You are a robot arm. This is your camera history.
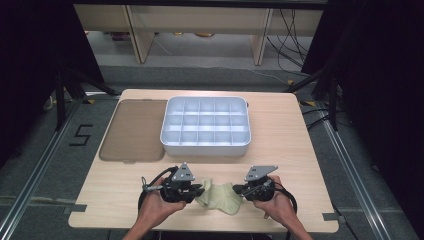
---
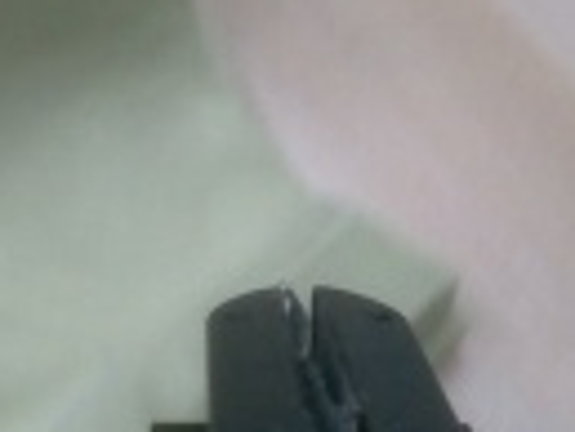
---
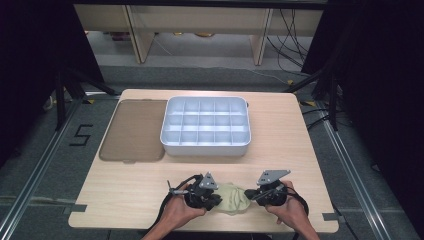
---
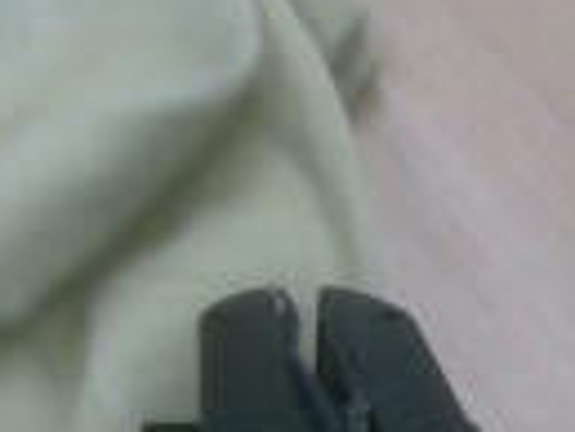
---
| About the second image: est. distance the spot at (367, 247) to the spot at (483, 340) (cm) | 2.3 |
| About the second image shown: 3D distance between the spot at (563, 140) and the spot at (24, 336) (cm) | 9.5 |
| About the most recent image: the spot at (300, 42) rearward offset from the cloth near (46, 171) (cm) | 2.2 |
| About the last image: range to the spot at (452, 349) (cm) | 13.3 |
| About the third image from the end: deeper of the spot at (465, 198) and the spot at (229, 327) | spot at (465, 198) |
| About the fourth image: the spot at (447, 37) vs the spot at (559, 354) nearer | spot at (559, 354) |
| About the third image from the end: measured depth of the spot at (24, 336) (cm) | 13.5 |
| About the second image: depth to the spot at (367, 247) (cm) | 15.3 |
